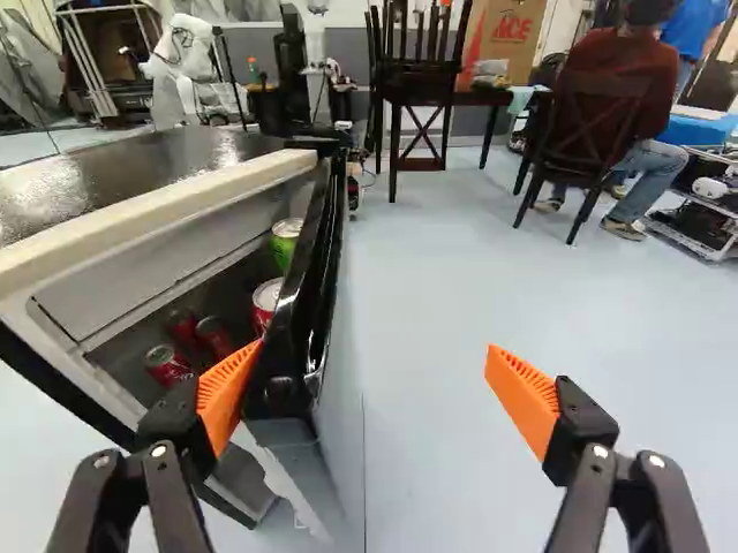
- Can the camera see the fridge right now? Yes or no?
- yes
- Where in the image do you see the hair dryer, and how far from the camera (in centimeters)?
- hair dryer not visible
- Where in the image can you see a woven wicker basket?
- not in this picture
